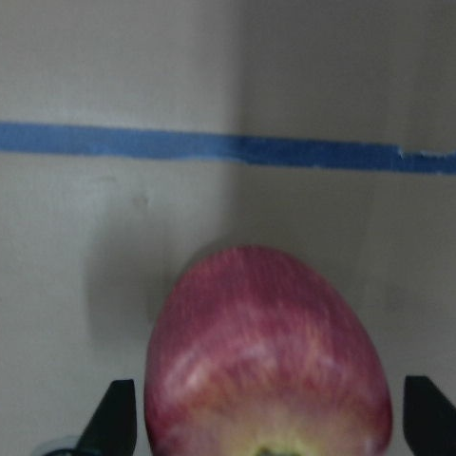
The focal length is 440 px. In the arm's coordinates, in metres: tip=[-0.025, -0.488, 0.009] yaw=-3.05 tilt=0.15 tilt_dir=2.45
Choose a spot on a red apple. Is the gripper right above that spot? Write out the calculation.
Red apple: pixel (264, 368)
Going straight down, the gripper lands at: (258, 361)
Error right in the image ≈ -0.008 m
Error up in the image ≈ 0.033 m
Image right, in the arm's axes = (cos(yaw), sin(yaw)) = (cos(-3.05), sin(-3.05)) = (-0.996, -0.091)
Image up, in the arm's axes = (-sin(yaw), cos(yaw)) = (0.091, -0.996)
Move = error right × image right + error up × image up = -0.008 × (-0.996, -0.091) + 0.033 × (0.091, -0.996) = (0.011, -0.032) m
New position = tip + move = (-0.025, -0.488) + (0.011, -0.032) = (-0.014, -0.520) m
Length of the move = √(0.011² + (-0.032)²) = 0.034 m
Lined up (within 0.02 m)? 0.034 ≥ 0.02, so no
